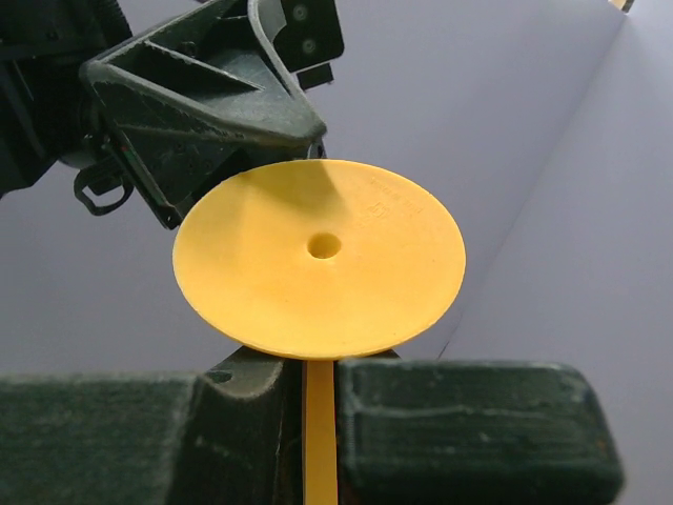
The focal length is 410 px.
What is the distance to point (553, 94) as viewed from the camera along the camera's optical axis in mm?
719

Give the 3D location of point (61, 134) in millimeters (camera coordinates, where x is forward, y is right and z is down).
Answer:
(215, -148, -61)

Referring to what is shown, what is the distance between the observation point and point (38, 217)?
52.5 cm

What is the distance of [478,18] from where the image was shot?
2.007ft

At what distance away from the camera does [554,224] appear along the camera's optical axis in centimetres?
76.5

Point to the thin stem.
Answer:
[319, 442]

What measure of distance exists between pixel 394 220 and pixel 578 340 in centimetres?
71.8

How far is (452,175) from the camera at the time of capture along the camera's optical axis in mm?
732

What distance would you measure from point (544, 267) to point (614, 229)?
139 mm

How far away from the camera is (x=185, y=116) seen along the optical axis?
130 millimetres

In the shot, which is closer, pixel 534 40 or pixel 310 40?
pixel 310 40

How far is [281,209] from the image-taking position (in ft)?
0.388

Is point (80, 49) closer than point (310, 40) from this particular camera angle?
Yes

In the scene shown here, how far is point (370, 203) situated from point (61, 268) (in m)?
0.599

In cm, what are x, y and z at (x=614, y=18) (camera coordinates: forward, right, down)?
(68.7, 45.4, -38.8)

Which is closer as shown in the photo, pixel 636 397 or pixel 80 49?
pixel 80 49

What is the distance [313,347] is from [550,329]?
2.531ft

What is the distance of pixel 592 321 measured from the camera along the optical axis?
685mm
